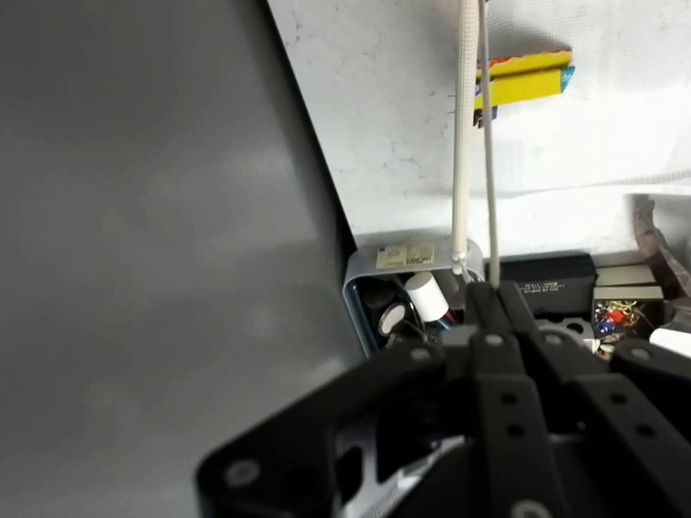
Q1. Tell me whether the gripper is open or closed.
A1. Closed.

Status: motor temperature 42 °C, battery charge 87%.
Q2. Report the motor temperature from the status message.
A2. The motor temperature is 42 °C.

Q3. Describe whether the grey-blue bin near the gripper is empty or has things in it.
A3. The bin has several items in it, including a white cylindrical object.

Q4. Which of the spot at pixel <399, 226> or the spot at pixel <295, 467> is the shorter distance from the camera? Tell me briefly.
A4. The spot at pixel <295, 467>.

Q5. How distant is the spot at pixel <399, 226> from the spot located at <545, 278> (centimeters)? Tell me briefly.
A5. Best guess: 16.7 centimeters.

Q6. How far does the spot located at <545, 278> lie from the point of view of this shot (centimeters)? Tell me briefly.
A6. Looks like 55.1 centimeters.

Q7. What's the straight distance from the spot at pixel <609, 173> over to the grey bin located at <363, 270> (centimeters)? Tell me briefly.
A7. Looks like 26.8 centimeters.

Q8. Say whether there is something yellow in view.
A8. Yes, there is.

